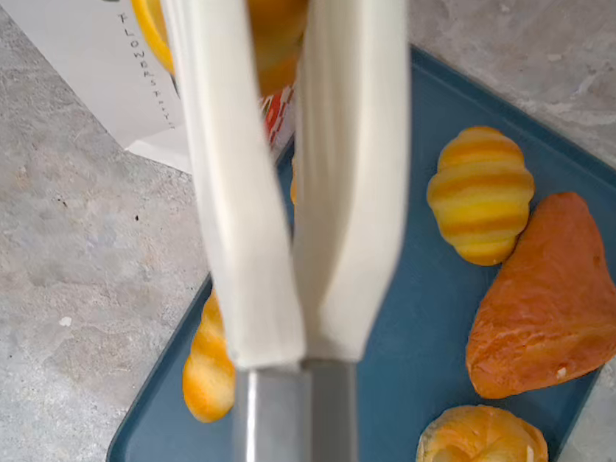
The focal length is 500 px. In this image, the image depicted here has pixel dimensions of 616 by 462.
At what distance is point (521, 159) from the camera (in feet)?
1.176

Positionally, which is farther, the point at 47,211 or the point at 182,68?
the point at 47,211

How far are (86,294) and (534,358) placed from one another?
1.050ft

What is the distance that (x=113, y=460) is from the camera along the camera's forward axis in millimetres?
336

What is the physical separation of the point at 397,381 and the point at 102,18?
0.284 m

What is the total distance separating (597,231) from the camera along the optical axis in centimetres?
36.1

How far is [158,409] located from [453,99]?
12.29 inches

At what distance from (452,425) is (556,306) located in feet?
0.326

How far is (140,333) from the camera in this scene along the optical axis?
358 mm

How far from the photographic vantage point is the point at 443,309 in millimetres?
370

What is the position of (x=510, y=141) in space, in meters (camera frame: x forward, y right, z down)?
(0.356, 0.139, -0.056)

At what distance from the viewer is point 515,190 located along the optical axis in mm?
340

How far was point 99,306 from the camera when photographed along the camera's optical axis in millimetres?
359

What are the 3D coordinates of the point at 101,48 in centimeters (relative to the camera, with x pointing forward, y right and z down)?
(23.2, -9.8, -8.0)

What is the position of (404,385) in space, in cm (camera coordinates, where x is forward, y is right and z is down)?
(36.0, 6.8, 10.6)

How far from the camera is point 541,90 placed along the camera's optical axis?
41.0 centimetres

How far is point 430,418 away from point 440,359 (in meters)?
0.040

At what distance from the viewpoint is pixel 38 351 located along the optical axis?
0.351 m

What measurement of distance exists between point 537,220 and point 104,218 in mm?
316
